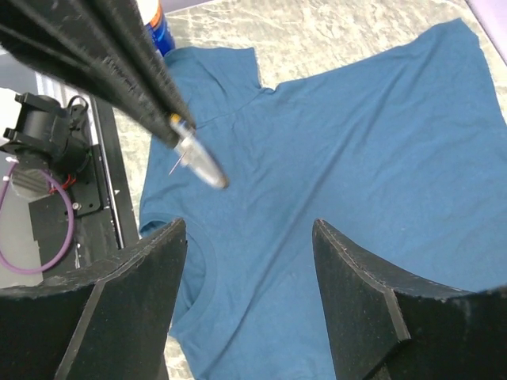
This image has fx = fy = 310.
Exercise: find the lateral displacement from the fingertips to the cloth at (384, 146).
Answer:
Right 21 centimetres
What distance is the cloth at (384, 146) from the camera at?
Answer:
52 centimetres
